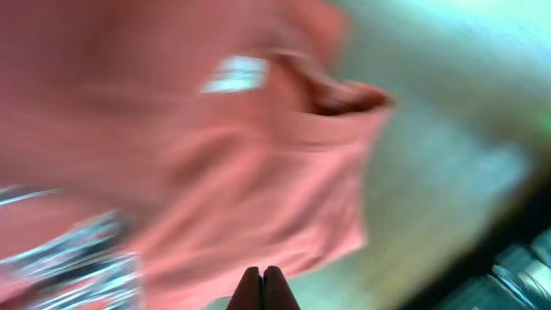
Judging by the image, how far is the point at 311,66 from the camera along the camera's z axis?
166mm

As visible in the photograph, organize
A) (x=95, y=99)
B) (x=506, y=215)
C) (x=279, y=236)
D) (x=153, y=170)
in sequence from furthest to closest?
(x=506, y=215) → (x=279, y=236) → (x=153, y=170) → (x=95, y=99)

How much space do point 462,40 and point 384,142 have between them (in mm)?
69

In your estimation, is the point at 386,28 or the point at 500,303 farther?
the point at 500,303

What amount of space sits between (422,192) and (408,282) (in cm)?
10.4

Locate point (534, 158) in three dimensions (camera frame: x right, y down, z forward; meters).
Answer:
(0.195, 0.003, 0.255)

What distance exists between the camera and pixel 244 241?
0.663 feet

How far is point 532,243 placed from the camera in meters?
0.302

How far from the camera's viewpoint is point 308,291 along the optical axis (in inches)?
10.45

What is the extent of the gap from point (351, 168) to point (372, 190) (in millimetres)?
31

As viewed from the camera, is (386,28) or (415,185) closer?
(386,28)

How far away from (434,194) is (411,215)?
22 millimetres

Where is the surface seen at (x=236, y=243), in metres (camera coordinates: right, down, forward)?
(-0.024, 0.054, 0.200)

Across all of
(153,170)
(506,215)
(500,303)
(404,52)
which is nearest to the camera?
(153,170)

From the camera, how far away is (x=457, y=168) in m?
0.238

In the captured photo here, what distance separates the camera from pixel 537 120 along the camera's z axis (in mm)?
235

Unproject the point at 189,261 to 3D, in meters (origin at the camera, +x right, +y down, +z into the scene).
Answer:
(-0.051, 0.063, 0.194)

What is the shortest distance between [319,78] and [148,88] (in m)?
0.083

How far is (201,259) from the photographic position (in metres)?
0.196

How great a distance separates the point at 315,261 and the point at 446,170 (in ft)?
0.369

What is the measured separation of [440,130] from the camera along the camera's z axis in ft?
0.710

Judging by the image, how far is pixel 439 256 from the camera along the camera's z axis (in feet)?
0.939

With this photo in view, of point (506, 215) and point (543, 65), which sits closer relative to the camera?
point (543, 65)
